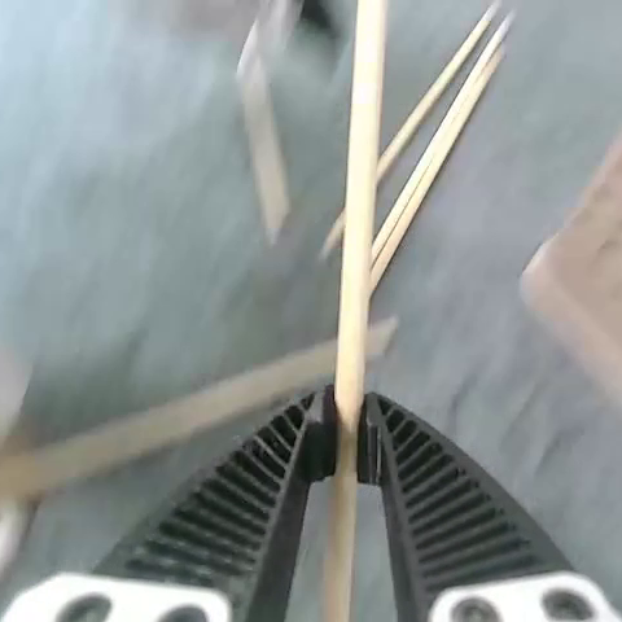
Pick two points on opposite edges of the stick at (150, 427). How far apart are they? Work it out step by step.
True size ≈ 1.7 cm
Edges: (145, 411), (158, 448)
Size in pixels = √((158 − 145)² + (448 − 411)²) = 39 px
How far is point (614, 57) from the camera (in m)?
0.362
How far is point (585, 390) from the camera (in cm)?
27.7
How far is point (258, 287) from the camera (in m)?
0.278
